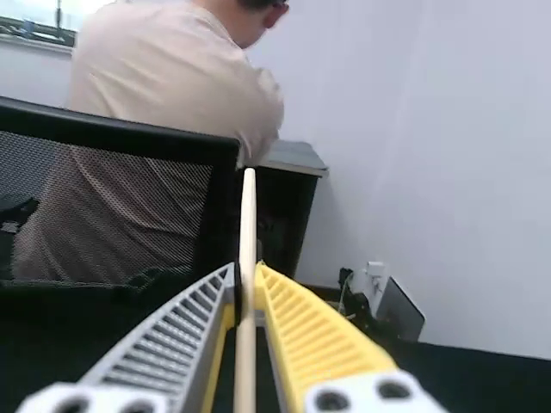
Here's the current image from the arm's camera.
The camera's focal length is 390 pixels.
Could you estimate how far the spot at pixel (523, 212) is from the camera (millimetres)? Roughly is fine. 862 millimeters
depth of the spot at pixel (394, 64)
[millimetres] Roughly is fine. 1494 millimeters
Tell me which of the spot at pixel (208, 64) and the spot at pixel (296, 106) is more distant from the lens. The spot at pixel (296, 106)
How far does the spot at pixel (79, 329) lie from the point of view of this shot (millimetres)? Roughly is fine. 437 millimeters
